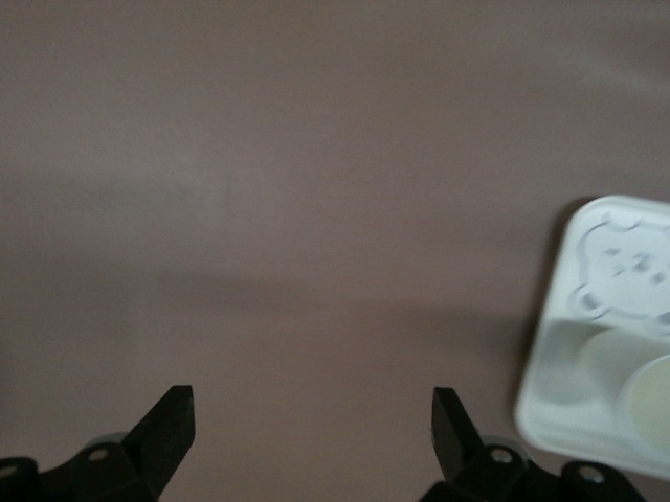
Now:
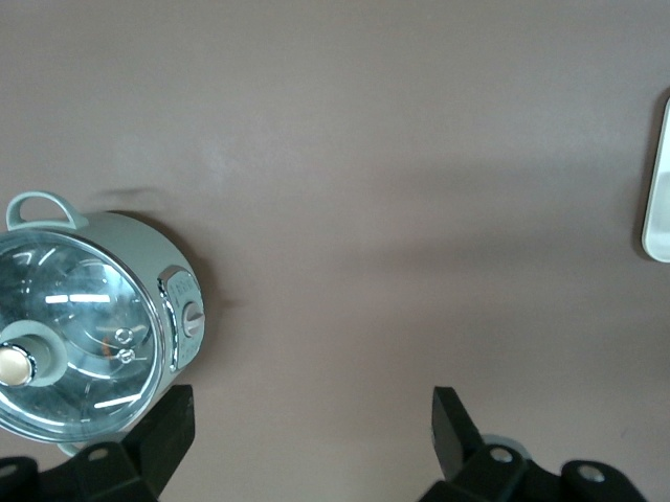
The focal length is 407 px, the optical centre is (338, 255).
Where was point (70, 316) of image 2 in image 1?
out of view
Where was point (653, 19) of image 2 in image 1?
[559, 103]
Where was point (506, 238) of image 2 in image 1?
[326, 366]
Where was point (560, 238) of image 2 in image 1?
[402, 382]
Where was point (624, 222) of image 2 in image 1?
[497, 377]
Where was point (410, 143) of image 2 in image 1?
[210, 213]
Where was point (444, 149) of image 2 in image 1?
[254, 228]
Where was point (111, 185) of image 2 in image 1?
out of view
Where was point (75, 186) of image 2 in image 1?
out of view
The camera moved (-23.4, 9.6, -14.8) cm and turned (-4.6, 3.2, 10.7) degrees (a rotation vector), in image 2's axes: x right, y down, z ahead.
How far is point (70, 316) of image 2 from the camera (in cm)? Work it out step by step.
Match in image 1: out of view, so can't triangulate
Depth ≈ 50.3 cm
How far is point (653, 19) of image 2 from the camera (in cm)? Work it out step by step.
Match in image 1: (559, 103)
Lens distortion: small
Corrected for the turn = (559, 103) rotated by (4.6, -3.2, -10.7) degrees = (503, 32)
Disparity in x = 503 − 653 = -150 px
Pixels from centre = 503 − 338 = 165 px
Depth = (focal length × move right − pixels from centre × move ahead) ÷ disparity = (407 × (-23.4) − 165 × (-14.8)) ÷ (-150) = (-9523.8 − (-2442)) ÷ (-150) = -7081.8 ÷ (-150) = 47.2 cm
